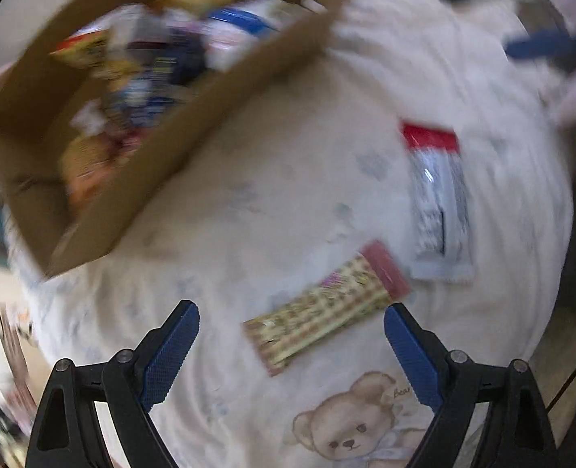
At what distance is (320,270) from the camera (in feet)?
0.48

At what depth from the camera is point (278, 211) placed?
0.525 feet

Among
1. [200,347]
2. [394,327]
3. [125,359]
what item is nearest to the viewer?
[125,359]

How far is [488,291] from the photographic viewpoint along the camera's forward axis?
117 mm

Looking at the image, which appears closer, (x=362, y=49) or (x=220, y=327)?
(x=220, y=327)

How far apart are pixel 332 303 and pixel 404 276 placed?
0.150 ft

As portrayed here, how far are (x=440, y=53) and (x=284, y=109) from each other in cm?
16.4

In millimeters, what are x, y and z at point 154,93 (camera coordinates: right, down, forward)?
(-87, -92, 126)

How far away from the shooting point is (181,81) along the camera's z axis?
12.8cm

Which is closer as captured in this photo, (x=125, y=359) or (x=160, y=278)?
(x=125, y=359)

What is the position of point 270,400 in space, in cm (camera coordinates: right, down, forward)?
(-1.1, 10.4, 13.0)

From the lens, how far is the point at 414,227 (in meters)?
0.13

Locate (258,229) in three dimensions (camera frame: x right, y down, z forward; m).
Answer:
(-0.019, -0.003, 0.160)

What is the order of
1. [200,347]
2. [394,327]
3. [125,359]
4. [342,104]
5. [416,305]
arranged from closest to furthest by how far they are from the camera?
[125,359]
[394,327]
[416,305]
[200,347]
[342,104]

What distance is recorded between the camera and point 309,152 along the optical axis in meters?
0.17

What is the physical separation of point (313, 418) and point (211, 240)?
5.30 inches

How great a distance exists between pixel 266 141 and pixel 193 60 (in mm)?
80

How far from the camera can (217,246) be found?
0.16 metres

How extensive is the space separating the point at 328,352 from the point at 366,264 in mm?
56

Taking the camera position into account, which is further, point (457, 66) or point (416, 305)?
point (457, 66)

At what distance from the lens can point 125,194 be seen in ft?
0.44

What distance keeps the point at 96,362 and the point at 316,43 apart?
0.35 m

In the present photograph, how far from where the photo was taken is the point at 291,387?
0.427 feet
